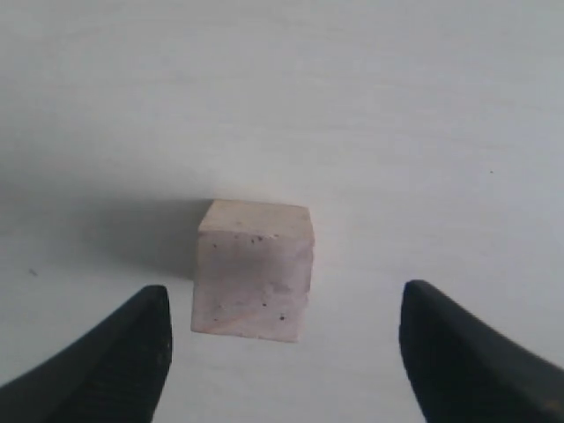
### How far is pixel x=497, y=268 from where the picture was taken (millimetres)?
Along the camera's viewing axis, pixel x=497, y=268 is 190 millimetres out.

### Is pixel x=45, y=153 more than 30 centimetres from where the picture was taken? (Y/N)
N

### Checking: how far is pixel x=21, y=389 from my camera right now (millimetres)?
The z-distance from the camera to pixel x=21, y=389 is 70 millimetres.

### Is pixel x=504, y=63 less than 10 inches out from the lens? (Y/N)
Y

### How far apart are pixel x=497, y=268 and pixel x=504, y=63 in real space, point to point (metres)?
Pixel x=497, y=268 and pixel x=504, y=63 sit about 0.085 metres from each other.

